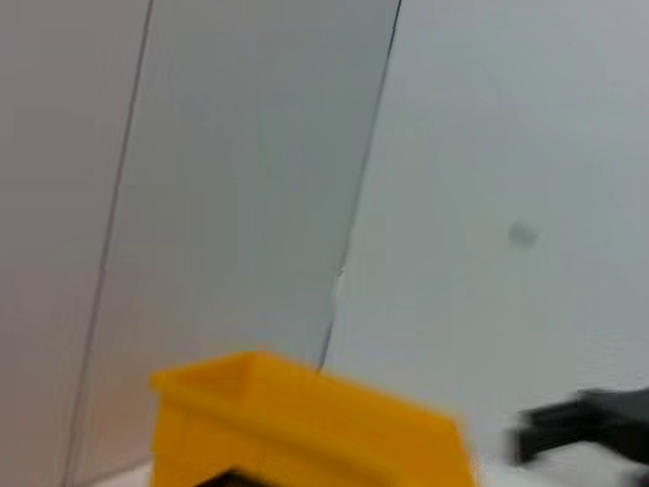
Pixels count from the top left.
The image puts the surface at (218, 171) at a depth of 66.1 cm.
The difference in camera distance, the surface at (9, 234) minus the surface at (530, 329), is -37.0 cm.
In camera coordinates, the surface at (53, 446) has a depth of 55.9 cm.
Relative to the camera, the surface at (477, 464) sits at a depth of 84.7 cm.
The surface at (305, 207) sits 81.9 cm from the camera.
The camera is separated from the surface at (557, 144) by 84.0 cm.
